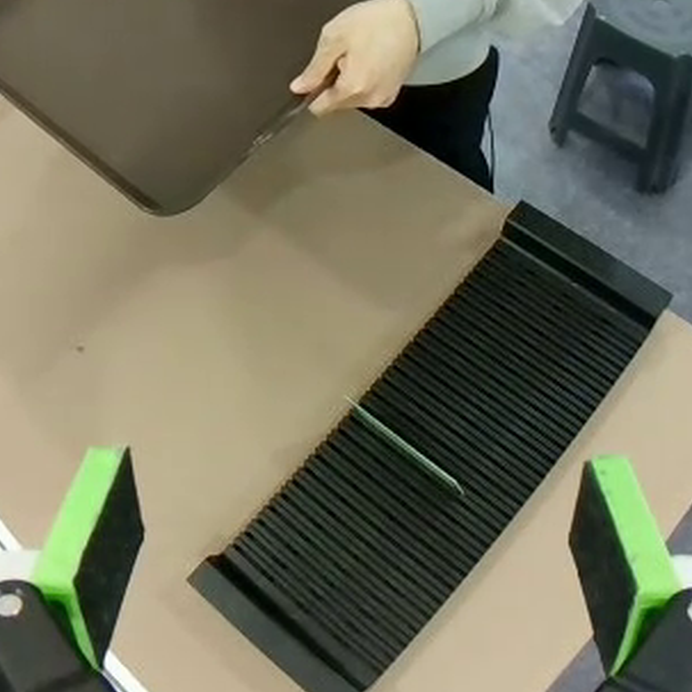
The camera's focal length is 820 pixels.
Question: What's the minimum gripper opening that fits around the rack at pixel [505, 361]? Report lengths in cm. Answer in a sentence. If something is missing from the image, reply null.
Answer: I'd estimate 17.7 centimeters.

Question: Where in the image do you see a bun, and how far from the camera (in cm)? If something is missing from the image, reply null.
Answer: null

